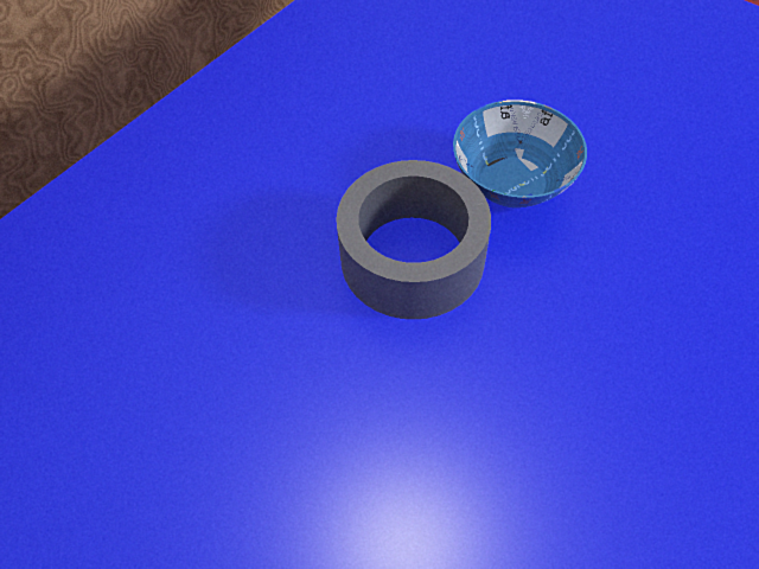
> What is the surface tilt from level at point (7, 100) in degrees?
90°
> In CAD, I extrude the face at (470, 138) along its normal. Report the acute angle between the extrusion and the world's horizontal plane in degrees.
28°
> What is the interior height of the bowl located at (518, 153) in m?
0.039 meters
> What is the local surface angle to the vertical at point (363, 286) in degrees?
0°
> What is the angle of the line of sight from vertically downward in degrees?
33°
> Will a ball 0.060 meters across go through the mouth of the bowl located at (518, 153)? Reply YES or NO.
YES
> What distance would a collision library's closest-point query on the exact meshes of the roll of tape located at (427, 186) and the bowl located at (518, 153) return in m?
0.005 meters
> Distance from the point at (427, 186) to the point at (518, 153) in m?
0.104 meters
